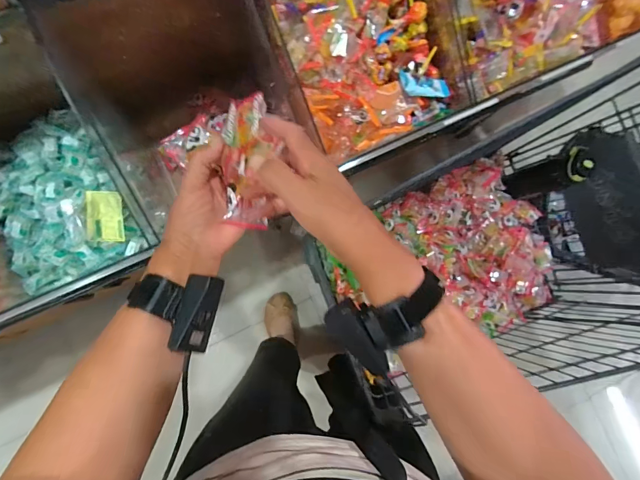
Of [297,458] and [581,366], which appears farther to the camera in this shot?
[581,366]

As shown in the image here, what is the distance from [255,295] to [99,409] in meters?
0.960

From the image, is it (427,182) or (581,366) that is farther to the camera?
(427,182)

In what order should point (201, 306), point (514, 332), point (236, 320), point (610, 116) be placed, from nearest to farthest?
point (201, 306)
point (610, 116)
point (514, 332)
point (236, 320)

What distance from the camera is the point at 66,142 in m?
0.534

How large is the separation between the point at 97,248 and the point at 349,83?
454mm

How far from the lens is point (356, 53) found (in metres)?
0.495

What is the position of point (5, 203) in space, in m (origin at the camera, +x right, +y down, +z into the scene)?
(-0.465, -0.054, 0.524)

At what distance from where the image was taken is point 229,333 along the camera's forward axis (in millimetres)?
1200

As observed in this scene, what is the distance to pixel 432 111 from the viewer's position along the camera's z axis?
547mm

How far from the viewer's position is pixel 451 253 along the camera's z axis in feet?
2.714

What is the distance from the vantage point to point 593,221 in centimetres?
77.6

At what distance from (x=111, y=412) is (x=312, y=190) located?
0.802 ft

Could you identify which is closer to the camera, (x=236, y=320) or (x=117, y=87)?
(x=117, y=87)

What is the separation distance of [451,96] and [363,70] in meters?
0.142

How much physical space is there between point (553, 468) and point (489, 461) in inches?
1.61

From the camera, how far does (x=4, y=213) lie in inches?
20.68

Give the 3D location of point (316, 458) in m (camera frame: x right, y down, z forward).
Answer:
(-0.003, 0.219, 0.355)

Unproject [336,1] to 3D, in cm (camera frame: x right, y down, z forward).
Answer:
(2.2, -31.9, 47.3)

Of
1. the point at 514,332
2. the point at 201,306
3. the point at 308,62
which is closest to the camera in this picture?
the point at 201,306

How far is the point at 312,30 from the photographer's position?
474mm

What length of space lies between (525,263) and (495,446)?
2.317 ft

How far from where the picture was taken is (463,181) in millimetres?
824
